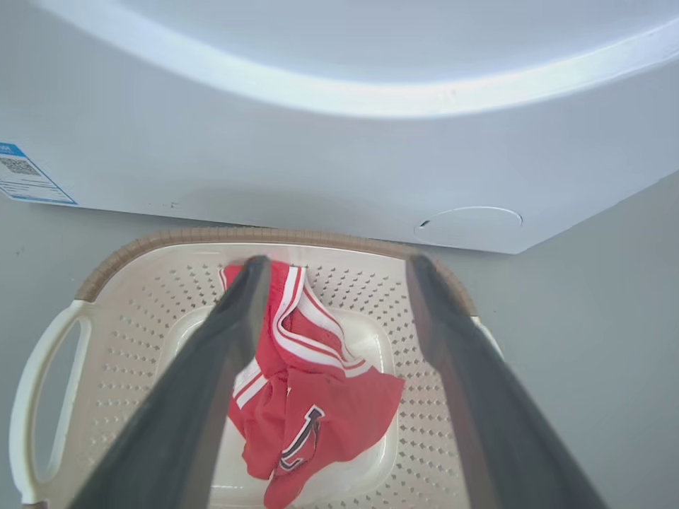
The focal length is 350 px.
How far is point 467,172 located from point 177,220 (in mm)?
324

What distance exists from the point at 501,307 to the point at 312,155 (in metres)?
0.340

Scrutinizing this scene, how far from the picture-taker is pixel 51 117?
0.242 metres

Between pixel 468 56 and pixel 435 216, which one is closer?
pixel 468 56

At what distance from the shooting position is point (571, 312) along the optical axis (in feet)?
1.578

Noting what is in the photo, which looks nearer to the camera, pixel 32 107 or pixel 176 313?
pixel 32 107

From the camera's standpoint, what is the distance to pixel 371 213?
36.3 centimetres

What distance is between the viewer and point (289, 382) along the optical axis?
278 millimetres

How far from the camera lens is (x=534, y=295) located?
0.482 metres

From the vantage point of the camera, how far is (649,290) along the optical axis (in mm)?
520

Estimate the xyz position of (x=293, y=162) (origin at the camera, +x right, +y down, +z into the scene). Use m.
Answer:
(-0.038, -0.075, 0.284)

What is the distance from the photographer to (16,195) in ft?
1.171

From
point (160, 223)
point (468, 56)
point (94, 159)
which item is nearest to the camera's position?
point (468, 56)

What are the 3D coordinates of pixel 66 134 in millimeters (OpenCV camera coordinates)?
(-208, -92, 261)

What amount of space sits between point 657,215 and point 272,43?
0.706 m

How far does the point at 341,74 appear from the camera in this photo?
8.68 inches

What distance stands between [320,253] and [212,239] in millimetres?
88
